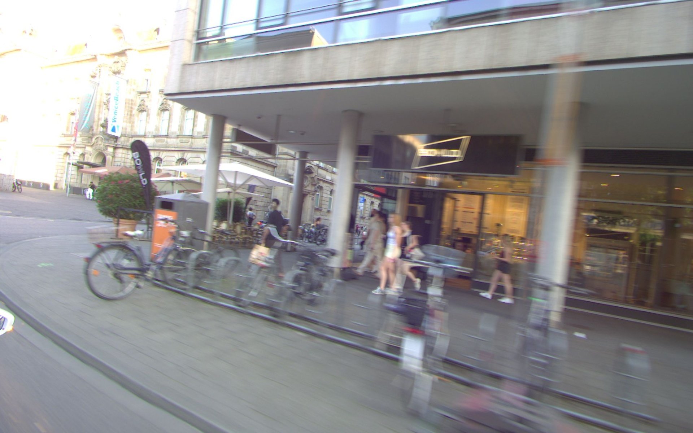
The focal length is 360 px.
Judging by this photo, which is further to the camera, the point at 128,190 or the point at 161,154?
the point at 161,154

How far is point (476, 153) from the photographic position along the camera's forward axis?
22.2 ft

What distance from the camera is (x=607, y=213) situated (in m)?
11.6

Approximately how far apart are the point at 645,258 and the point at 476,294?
22.2 ft

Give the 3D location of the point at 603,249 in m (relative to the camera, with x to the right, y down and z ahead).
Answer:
(8.37, 0.75, 11.69)

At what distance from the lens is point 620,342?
5892 mm

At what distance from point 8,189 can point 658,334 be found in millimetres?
38812

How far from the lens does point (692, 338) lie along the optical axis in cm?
691

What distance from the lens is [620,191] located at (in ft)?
37.7

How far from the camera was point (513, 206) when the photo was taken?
43.4 ft

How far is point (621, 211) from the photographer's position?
456 inches

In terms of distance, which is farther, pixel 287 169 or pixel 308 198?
pixel 308 198

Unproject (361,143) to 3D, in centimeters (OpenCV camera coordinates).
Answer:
(31, -180, 810)

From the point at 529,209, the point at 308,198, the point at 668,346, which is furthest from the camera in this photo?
the point at 308,198

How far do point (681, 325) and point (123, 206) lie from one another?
49.4ft

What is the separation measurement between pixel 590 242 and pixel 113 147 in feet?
147

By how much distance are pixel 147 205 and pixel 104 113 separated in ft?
129

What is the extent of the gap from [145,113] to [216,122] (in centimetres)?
3578

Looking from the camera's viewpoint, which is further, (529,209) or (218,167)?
(529,209)

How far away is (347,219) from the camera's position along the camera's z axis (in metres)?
8.17

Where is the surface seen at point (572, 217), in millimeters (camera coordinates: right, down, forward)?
(3835, -140, 6096)

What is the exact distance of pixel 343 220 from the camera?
8102 mm

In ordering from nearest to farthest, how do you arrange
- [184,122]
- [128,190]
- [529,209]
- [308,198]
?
[128,190], [529,209], [184,122], [308,198]
